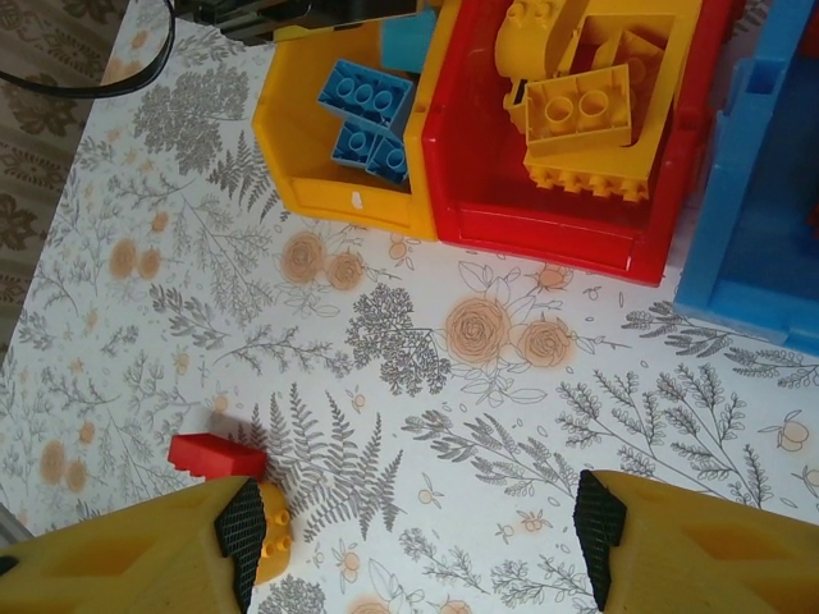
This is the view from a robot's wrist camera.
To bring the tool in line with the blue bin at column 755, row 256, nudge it right.
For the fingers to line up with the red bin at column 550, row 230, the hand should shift 6.8 cm to the right.
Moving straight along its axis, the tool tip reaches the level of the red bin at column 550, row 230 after 17.0 cm.
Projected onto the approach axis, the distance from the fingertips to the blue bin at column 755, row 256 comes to 15.7 cm.
